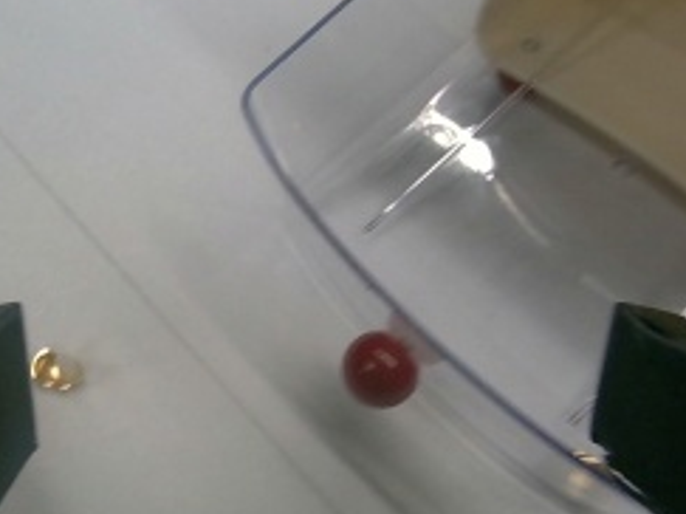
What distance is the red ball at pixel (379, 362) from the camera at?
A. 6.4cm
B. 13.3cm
B
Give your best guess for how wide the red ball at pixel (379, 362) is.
1.6cm
